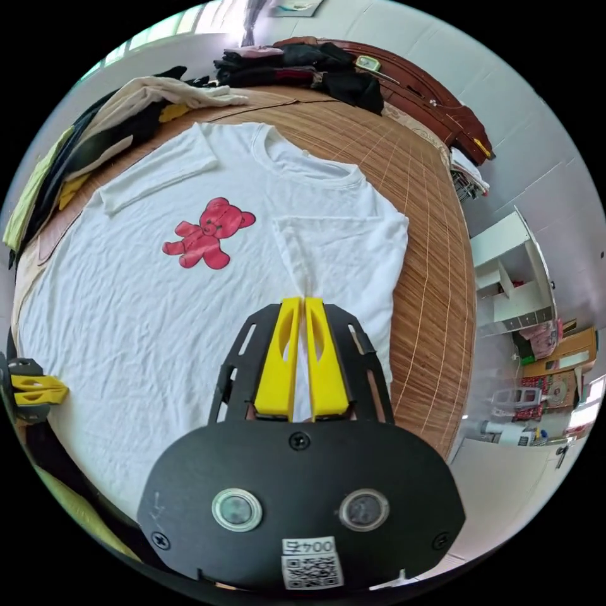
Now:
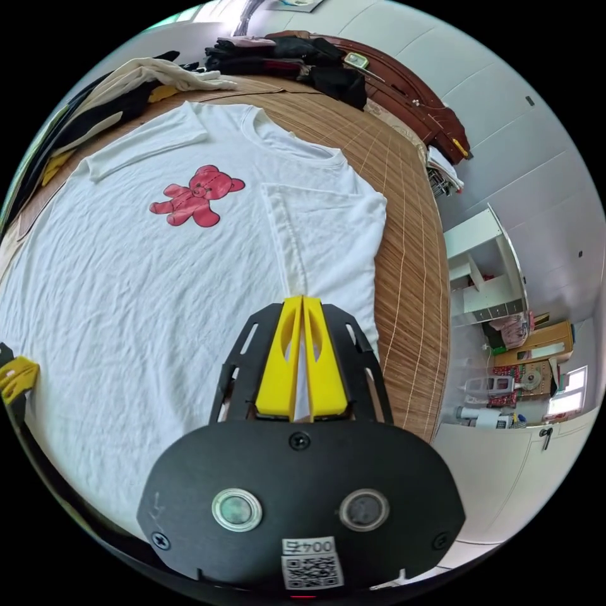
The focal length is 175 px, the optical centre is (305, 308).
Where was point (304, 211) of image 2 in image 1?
[318, 244]
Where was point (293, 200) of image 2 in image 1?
[306, 233]
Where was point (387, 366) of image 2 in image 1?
[401, 403]
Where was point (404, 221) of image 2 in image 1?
[428, 239]
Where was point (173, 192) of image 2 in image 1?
[184, 230]
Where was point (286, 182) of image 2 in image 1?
[298, 213]
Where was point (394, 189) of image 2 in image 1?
[417, 203]
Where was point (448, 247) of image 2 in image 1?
[476, 255]
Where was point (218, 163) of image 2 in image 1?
[229, 194]
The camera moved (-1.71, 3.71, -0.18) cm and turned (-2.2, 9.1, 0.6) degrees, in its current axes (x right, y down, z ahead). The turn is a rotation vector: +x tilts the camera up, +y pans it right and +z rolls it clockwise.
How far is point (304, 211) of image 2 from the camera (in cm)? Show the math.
In image 1: (318, 244)
Lens distortion: too large to triangulate
Estimated depth ≈ 20.7 cm
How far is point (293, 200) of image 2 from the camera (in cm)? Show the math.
In image 1: (306, 233)
Lens distortion: too large to triangulate
Estimated depth ≈ 20.5 cm
